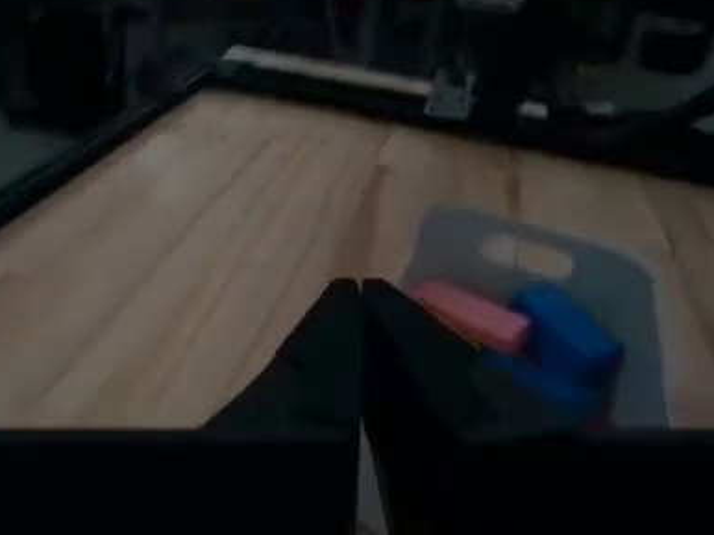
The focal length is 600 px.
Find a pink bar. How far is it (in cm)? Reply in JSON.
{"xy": [470, 315], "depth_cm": 36.4}
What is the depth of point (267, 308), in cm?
41.3
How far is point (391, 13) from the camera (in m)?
3.103
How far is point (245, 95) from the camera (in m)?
0.765
